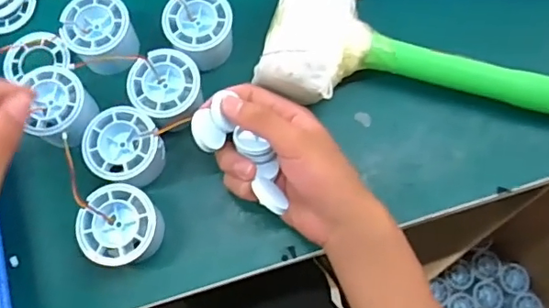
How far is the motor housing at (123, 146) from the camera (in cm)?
41.6
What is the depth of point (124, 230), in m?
0.374
